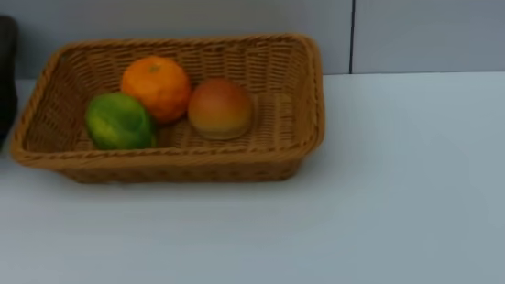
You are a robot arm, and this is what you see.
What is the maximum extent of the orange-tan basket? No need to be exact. 29 centimetres
